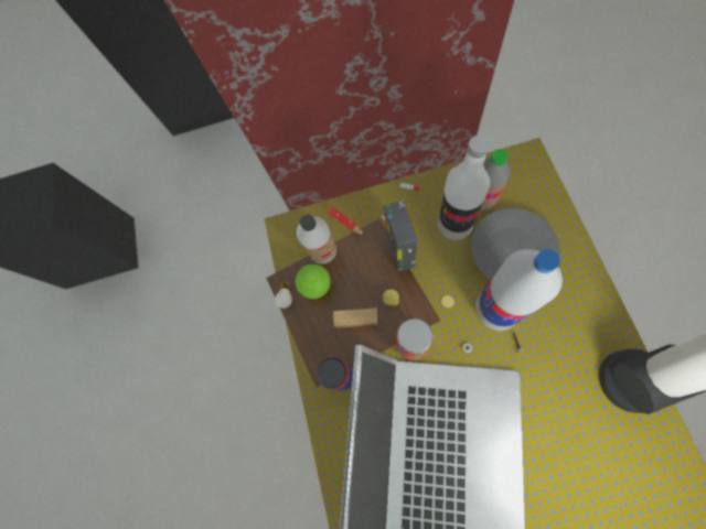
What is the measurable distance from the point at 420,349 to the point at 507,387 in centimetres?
20.5

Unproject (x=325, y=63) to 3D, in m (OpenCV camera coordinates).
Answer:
(-0.062, -0.460, 0.939)

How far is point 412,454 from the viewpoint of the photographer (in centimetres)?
76.4

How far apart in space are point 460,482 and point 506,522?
0.097m

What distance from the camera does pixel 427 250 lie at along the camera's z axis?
89.9 centimetres

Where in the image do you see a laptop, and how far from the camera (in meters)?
(432, 446), 0.764 meters

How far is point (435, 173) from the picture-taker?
0.956 m

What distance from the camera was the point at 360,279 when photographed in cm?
89.6

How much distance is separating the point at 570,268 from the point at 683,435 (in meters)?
0.350

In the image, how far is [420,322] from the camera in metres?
0.736

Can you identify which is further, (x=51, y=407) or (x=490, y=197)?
(x=51, y=407)

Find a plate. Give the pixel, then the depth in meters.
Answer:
(510, 238), 0.882 meters

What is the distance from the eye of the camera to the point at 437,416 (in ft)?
2.559

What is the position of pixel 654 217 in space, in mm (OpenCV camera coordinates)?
(1298, -202, 1768)

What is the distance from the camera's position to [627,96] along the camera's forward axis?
1968mm

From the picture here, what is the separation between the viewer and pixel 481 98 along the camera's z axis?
1.203 metres

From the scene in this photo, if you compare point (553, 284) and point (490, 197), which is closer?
point (553, 284)

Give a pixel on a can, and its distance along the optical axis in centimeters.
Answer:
[334, 375], 70.7 centimeters

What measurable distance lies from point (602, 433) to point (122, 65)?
2.094 m

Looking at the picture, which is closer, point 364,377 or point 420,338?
point 364,377

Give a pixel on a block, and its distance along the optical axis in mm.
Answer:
(355, 317), 847 mm
